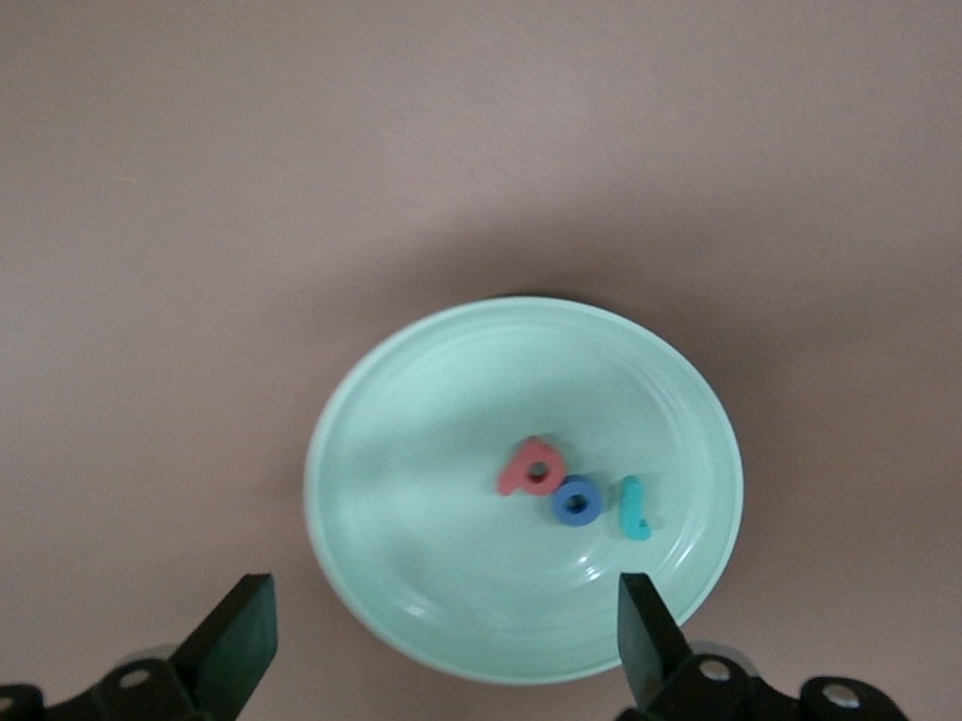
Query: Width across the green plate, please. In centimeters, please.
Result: 19.7 cm.
